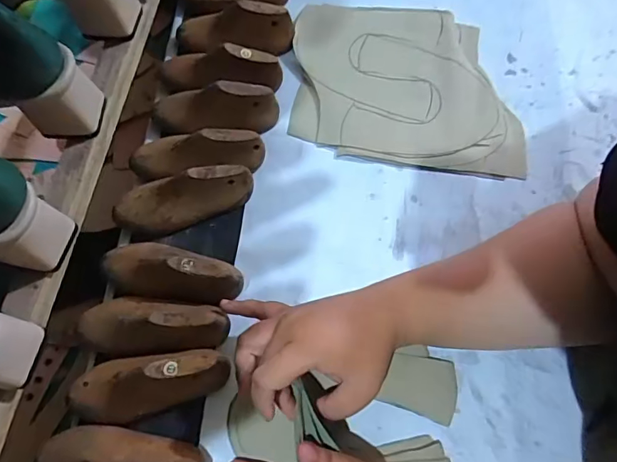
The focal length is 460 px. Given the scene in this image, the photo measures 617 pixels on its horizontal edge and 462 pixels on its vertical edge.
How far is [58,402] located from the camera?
1.767ft

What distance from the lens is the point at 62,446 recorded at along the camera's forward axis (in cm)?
38.2

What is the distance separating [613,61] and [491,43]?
146mm

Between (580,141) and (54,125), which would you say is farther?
(580,141)

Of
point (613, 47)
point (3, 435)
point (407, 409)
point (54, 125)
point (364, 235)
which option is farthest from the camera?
point (613, 47)

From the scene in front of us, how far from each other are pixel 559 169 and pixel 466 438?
0.978 ft

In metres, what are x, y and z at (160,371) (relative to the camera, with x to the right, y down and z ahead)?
(-0.118, 0.112, 0.371)

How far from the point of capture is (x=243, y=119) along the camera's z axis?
503 millimetres

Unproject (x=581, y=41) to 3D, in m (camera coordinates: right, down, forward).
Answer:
(0.338, -0.236, 0.573)

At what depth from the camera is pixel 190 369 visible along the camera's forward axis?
14.80 inches

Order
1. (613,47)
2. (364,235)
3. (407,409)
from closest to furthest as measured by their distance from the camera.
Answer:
(407,409) < (364,235) < (613,47)

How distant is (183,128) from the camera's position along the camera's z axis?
1.638 ft

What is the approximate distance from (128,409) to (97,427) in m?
0.031

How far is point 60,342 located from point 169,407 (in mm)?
245

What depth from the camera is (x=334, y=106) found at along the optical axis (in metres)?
0.527

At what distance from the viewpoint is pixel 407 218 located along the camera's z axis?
19.01 inches

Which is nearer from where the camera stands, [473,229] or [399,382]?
[399,382]

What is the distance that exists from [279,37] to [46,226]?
34.0 centimetres

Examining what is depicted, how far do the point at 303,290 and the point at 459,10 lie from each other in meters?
0.406

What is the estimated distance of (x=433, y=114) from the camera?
0.518 m

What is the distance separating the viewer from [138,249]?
17.45 inches

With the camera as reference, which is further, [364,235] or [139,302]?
[364,235]

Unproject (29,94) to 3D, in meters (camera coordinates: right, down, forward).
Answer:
(-0.207, -0.101, 0.344)
